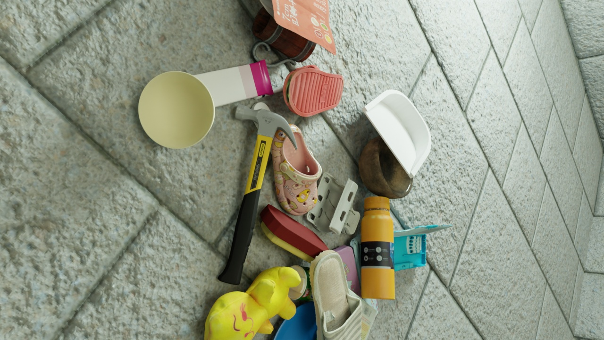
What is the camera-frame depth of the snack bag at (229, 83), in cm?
79.4
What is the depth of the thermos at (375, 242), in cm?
101.4
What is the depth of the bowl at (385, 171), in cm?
107.0
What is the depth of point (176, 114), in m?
0.660
